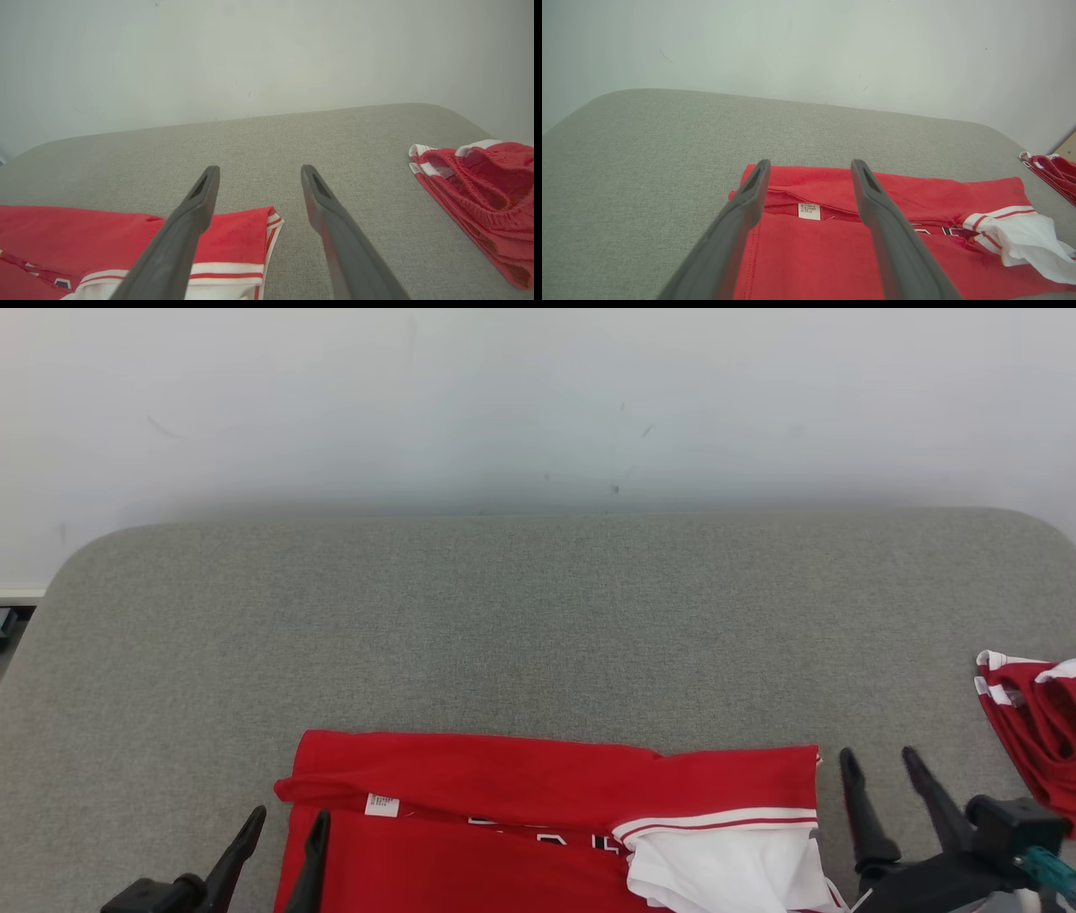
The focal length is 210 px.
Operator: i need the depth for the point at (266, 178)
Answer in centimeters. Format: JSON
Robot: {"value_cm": 26.6}
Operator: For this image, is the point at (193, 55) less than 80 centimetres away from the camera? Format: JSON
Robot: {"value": true}
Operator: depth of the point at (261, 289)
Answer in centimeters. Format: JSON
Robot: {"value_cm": 16.4}
